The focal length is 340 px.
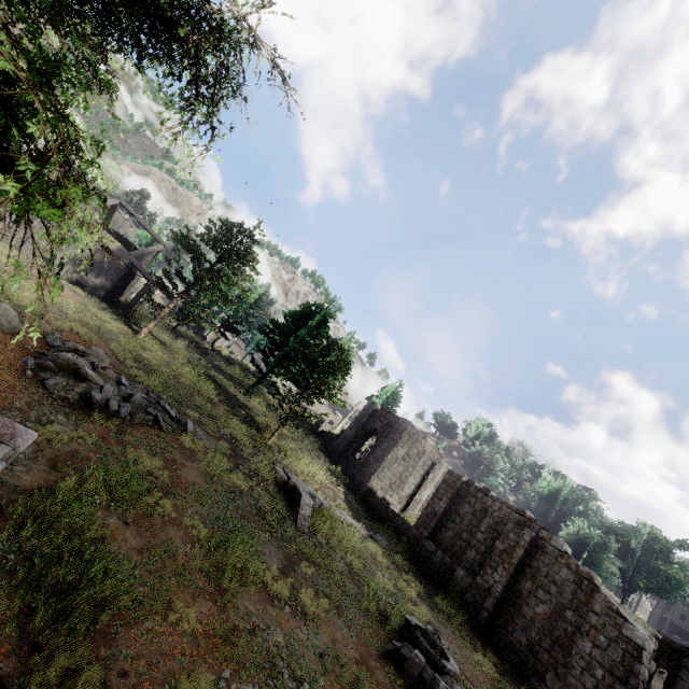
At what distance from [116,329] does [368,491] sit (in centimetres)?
1982

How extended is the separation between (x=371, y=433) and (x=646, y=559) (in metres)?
44.4

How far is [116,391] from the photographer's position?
12.5 m

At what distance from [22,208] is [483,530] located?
73.9 feet

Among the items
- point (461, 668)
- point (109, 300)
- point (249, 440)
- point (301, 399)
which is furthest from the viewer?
point (109, 300)

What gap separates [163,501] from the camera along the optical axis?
30.5 feet

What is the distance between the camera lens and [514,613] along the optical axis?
15695mm

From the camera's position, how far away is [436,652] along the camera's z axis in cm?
1110

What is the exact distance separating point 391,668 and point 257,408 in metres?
19.8

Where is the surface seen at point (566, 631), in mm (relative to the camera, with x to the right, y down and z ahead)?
(9135, 11790, 14156)

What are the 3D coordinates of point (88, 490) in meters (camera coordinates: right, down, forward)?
(-5.80, 3.31, 7.81)

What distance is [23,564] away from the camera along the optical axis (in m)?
5.71

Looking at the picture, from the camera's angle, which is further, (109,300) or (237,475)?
(109,300)

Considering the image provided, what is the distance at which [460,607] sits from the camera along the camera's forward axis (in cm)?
1689

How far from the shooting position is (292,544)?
12.7 meters

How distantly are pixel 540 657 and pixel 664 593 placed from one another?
147 feet

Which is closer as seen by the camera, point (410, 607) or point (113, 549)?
point (113, 549)

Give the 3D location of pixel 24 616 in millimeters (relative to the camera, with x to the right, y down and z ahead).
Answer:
(-4721, 4007, 5078)

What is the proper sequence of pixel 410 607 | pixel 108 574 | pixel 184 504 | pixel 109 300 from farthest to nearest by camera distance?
pixel 109 300
pixel 410 607
pixel 184 504
pixel 108 574

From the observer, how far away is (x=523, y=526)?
1777 cm

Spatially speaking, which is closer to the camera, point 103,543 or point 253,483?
point 103,543

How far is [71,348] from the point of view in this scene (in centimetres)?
1227

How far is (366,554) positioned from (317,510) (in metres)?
3.06
